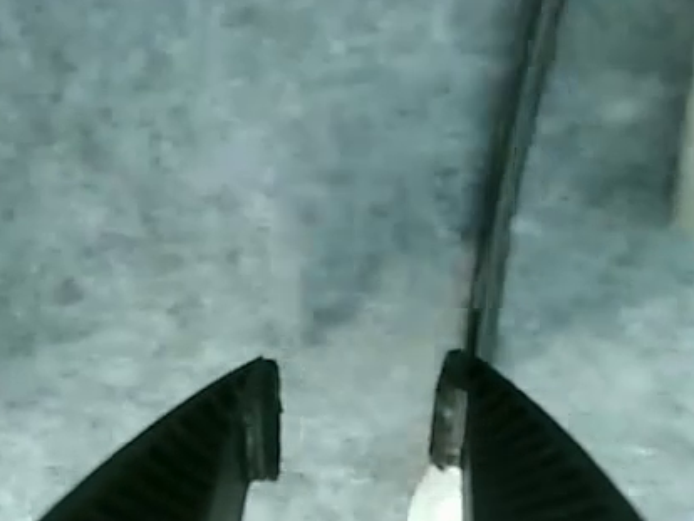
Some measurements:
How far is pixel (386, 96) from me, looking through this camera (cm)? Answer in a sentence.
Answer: The z-distance from the camera to pixel (386, 96) is 11.1 centimeters.
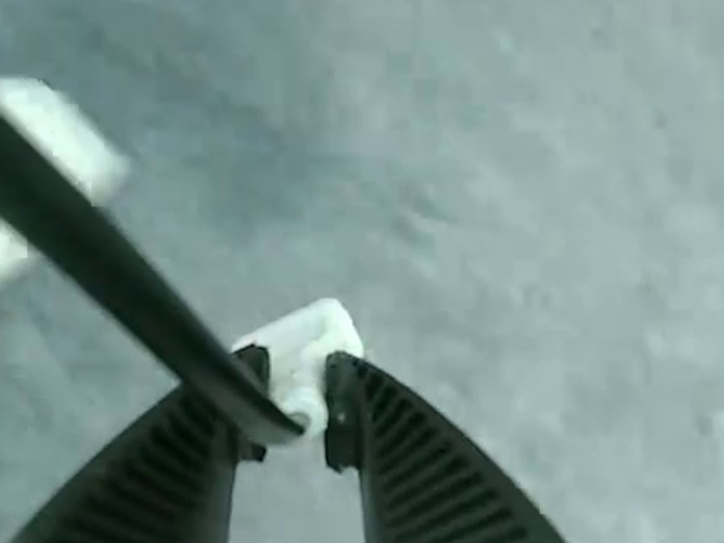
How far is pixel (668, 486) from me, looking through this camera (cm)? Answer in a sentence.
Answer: The z-distance from the camera to pixel (668, 486) is 18.9 centimeters.
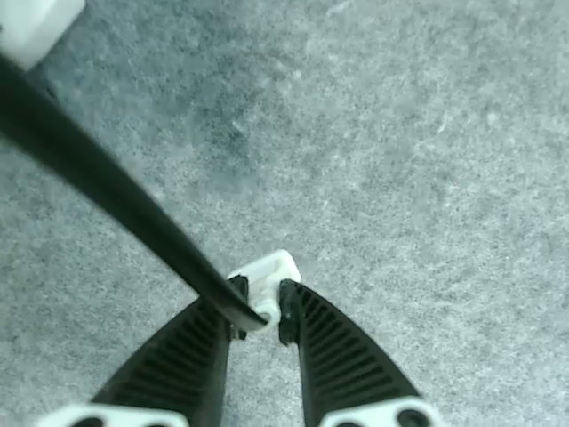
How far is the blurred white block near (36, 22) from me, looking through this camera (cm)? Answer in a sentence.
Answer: The z-distance from the camera to the blurred white block near (36, 22) is 16.7 centimeters.
